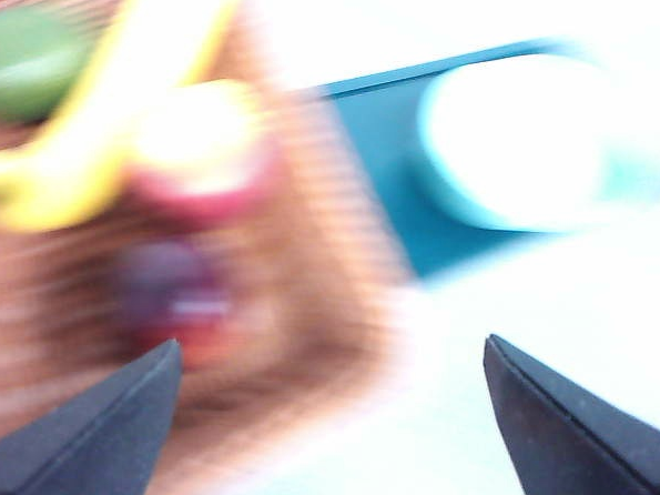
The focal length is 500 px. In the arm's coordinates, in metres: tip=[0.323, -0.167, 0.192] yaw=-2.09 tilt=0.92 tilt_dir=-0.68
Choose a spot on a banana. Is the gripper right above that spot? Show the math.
Banana: pixel (53, 182)
Where the gripper would land: (286, 430)
Offset right in the picture ≈ -0.111 m
Offset up in the picture ≈ 0.098 m
Picture right, in the arm's axes = (cos(yaw), sin(yaw)) = (cos(-2.09), sin(-2.09)) = (-0.496, -0.868)
Picture up, in the arm's axes = (-sin(yaw), cos(yaw)) = (0.868, -0.496)
Move = offset right · picture right + offset up · picture up = -0.111 · (-0.496, -0.868) + 0.098 · (0.868, -0.496) = (0.140, 0.048) m
New position = tip + move = (0.323, -0.167) + (0.140, 0.048) = (0.463, -0.119) m
Length of the move = √(0.140² + 0.048²) = 0.148 m
Lined up (within 0.02 m)? 0.148 ≥ 0.02, so no
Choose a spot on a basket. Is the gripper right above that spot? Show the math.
Basket: pixel (315, 268)
Where the gripper would land: (286, 430)
Offset right in the picture ≈ 0.015 m
Offset up in the picture ≈ 0.085 m
Picture right, in the arm's axes = (cos(yaw), sin(yaw)) = (cos(-2.09), sin(-2.09)) = (-0.496, -0.868)
Picture up, in the arm's axes = (-sin(yaw), cos(yaw)) = (0.868, -0.496)
Move = offset right · picture right + offset up · picture up = 0.015 · (-0.496, -0.868) + 0.085 · (0.868, -0.496) = (0.066, -0.055) m
New position = tip + move = (0.323, -0.167) + (0.066, -0.055) = (0.389, -0.222) m
Length of the move = √(0.066² + (-0.055)²) = 0.086 m
Lined up (within 0.02 m)? 0.086 ≥ 0.02, so no
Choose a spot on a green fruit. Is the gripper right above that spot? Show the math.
Green fruit: pixel (31, 52)
Where the gripper would land: (286, 430)
Offset right in the picture ≈ -0.141 m
Offset up in the picture ≈ 0.174 m
Picture right, in the arm's axes = (cos(yaw), sin(yaw)) = (cos(-2.09), sin(-2.09)) = (-0.496, -0.868)
Picture up, in the arm's axes = (-sin(yaw), cos(yaw)) = (0.868, -0.496)
Move = offset right · picture right + offset up · picture up = -0.141 · (-0.496, -0.868) + 0.174 · (0.868, -0.496) = (0.221, 0.036) m
New position = tip + move = (0.323, -0.167) + (0.221, 0.036) = (0.544, -0.131) m
Length of the move = √(0.221² + 0.036²) = 0.224 m
Lined up (within 0.02 m)? 0.224 ≥ 0.02, so no
